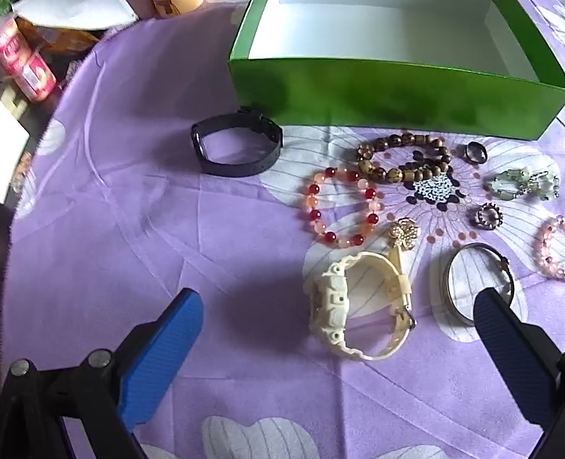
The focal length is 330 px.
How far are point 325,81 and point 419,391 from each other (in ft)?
0.725

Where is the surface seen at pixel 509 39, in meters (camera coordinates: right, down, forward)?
(0.242, -0.206, 0.250)

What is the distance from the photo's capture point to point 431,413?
17.3cm

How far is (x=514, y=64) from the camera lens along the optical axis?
0.826 feet

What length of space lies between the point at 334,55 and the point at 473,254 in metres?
0.229

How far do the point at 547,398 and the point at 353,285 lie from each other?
16.2 centimetres

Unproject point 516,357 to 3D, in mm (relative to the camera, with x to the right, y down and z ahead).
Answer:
(65, 39, 72)

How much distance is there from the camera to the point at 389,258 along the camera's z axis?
0.214 m

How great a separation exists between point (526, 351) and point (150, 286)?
0.750 feet

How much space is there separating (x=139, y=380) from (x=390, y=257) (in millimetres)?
178

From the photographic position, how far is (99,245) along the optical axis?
0.244 meters

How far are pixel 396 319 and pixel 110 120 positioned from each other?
318mm

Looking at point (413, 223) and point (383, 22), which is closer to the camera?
point (413, 223)

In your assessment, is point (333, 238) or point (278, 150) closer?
point (333, 238)

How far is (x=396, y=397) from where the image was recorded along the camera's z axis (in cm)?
18.2

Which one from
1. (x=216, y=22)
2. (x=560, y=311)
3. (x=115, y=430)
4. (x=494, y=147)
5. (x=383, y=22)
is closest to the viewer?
(x=115, y=430)

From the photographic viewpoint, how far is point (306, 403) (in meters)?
0.188

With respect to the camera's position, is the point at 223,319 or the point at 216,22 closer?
the point at 223,319

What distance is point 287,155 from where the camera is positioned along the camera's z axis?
256 mm

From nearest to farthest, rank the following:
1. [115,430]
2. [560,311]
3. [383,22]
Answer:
1. [115,430]
2. [560,311]
3. [383,22]

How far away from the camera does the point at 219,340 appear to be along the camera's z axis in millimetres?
209

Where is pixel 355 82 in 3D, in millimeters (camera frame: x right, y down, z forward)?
(49, -103, 209)

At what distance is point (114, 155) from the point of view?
277 millimetres
